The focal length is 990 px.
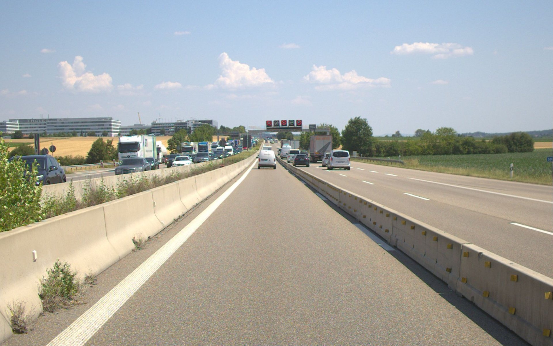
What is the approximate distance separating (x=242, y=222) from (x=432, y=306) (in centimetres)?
1295

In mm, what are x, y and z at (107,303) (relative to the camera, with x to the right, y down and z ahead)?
(-1743, 1385, 10298)

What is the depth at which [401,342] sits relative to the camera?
8.15m

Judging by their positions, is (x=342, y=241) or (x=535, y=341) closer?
(x=535, y=341)

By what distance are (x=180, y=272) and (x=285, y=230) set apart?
7.49 meters

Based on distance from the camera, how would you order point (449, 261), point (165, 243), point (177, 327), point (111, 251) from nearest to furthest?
point (177, 327) < point (449, 261) < point (111, 251) < point (165, 243)

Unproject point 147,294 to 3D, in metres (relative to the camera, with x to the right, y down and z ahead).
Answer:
(-1.40, 1.37, 10.91)

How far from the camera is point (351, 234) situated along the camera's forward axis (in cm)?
1908

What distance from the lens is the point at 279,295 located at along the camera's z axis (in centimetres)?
1096

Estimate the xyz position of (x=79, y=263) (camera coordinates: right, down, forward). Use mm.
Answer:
(-2270, 1081, 11496)

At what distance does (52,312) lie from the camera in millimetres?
9302

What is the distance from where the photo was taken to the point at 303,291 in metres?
11.2

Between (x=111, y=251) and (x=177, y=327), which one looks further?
(x=111, y=251)

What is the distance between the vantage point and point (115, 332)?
28.1ft

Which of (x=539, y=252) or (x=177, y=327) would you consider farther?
(x=539, y=252)

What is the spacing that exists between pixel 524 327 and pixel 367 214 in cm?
1462

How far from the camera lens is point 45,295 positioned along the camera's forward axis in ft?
31.3

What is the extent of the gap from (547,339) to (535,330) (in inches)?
15.1

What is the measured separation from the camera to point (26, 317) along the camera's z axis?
8403 millimetres

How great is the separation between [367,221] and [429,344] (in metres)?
14.2

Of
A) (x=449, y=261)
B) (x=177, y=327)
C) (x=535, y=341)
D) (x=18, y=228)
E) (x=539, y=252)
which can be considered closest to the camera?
(x=535, y=341)

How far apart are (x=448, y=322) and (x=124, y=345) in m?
3.06

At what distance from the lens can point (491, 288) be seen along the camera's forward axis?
9.60 metres
